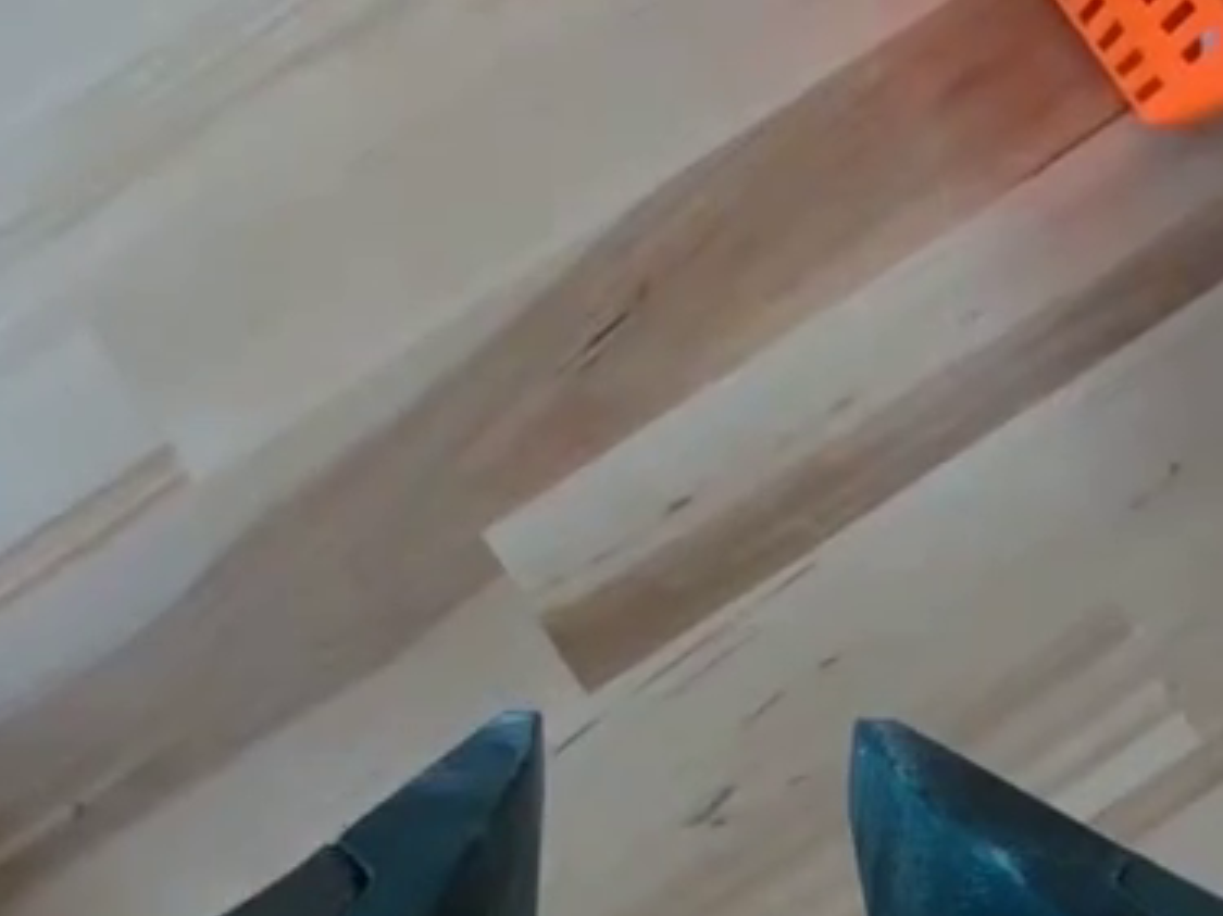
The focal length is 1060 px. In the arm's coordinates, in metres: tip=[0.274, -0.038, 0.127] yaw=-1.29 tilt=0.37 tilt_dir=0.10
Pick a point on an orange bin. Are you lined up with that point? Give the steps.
Orange bin: pixel (1182, 44)
Spot straight below the gripper: (622, 685)
Error right in the picture ≈ 0.107 m
Error up in the picture ≈ 0.127 m
Picture right, in the arm's axes = (cos(yaw), sin(yaw)) = (cos(-1.29), sin(-1.29)) = (0.277, -0.961)
Picture up, in the arm's axes = (-sin(yaw), cos(yaw)) = (0.961, 0.277)
Move = error right × picture right + error up × picture up = 0.107 × (0.277, -0.961) + 0.127 × (0.961, 0.277) = (0.152, -0.068) m
Target = tip + move = (0.274, -0.038) + (0.152, -0.068) = (0.426, -0.106) m
Length of the move = √(0.152² + (-0.068)²) = 0.167 m
Lined up (within 0.02 m)? 0.167 ≥ 0.02, so no
